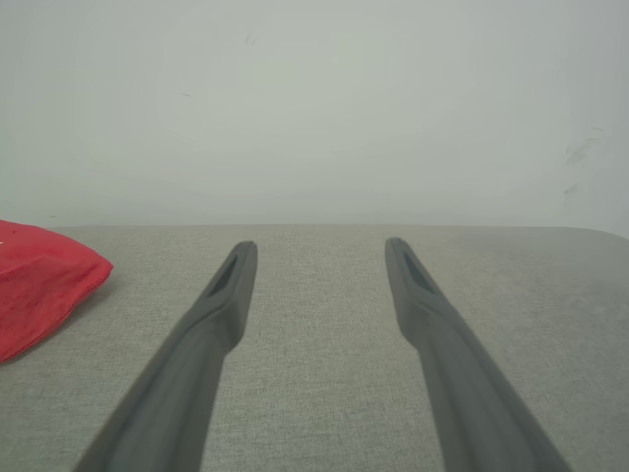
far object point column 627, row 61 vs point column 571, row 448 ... Point column 627, row 61.
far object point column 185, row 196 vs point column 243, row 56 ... Point column 185, row 196.
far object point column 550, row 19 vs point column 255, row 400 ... Point column 550, row 19.
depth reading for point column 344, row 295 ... 32.7 centimetres.
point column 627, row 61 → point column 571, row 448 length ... 79.8 centimetres.
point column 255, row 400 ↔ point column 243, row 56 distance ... 51.3 centimetres.
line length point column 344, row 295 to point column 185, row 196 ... 42.7 centimetres.
